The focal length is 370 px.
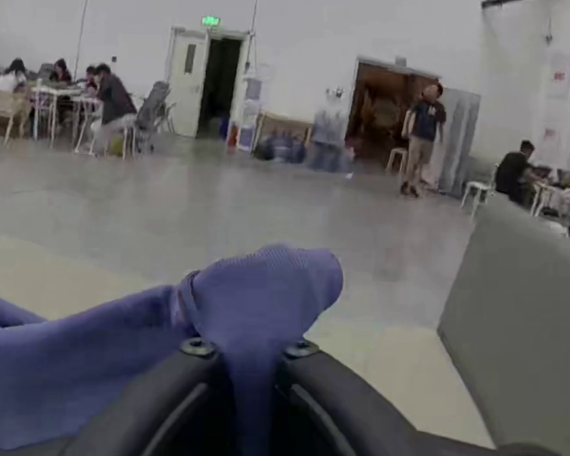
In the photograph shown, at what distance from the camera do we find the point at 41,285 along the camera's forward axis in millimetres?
1002

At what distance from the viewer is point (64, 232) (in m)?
2.340

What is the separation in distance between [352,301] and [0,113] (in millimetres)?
4918

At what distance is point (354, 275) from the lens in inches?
110.56

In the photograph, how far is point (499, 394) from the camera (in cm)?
79.9

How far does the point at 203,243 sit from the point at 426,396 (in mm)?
2136

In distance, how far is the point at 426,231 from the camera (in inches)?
163.63

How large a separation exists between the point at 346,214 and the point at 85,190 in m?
2.809

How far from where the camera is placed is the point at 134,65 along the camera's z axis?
240.15 inches

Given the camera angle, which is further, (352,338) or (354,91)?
(354,91)

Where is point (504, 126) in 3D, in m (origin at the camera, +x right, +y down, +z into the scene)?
(4.508, -1.850, 6.566)

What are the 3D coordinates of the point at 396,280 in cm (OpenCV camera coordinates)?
(87.7, 42.4, 286.5)

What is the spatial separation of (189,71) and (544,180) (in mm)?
6102

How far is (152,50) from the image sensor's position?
6013 mm

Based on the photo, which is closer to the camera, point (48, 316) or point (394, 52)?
point (48, 316)

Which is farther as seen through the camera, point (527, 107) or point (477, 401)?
point (527, 107)

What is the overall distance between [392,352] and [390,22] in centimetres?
652.3

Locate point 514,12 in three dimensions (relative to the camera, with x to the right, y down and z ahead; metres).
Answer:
(4.821, -4.057, 5.779)

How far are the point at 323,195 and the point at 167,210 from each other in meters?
2.210

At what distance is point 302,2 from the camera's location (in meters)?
5.781

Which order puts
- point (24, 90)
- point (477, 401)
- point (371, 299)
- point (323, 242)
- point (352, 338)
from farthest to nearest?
1. point (24, 90)
2. point (323, 242)
3. point (371, 299)
4. point (352, 338)
5. point (477, 401)

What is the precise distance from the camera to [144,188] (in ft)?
11.989

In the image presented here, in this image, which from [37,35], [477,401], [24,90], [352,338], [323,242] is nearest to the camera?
[477,401]
